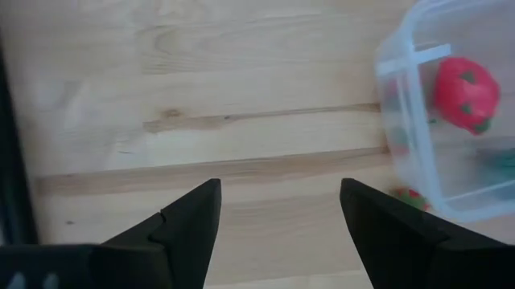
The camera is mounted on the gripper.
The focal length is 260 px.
**Question:** Which way should you move, and how far in each direction, so you point directly at the large red fruit?
**Answer:** 0.172 m right and 0.030 m up, then it's aligned.

